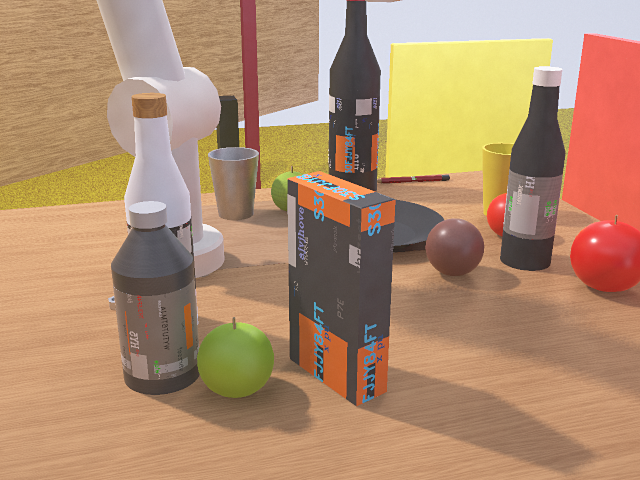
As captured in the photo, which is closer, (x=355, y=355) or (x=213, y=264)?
(x=355, y=355)

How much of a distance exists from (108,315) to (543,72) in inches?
20.93

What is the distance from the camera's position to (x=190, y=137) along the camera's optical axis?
31.16 inches

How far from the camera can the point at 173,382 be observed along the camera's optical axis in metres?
0.616

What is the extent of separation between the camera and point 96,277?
83.3 centimetres

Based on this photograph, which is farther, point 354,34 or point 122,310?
point 354,34

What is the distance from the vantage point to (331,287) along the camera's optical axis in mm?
588

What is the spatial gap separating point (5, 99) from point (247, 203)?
3.471 metres

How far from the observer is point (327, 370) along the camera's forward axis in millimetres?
622

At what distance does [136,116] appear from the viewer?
2.093 ft

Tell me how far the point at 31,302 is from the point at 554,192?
0.591m

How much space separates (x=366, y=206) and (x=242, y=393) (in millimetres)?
189

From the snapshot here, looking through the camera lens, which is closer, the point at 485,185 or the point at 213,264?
the point at 213,264

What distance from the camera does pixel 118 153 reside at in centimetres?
470.3

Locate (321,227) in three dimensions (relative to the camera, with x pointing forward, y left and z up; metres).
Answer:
(0.580, -0.001, 0.010)

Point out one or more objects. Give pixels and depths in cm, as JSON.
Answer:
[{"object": "box", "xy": [340, 283], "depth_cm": 57.7}, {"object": "bottle", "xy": [155, 305], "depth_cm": 58.4}]

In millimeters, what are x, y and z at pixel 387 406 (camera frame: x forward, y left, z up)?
(601, -56, -139)

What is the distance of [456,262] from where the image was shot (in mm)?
805
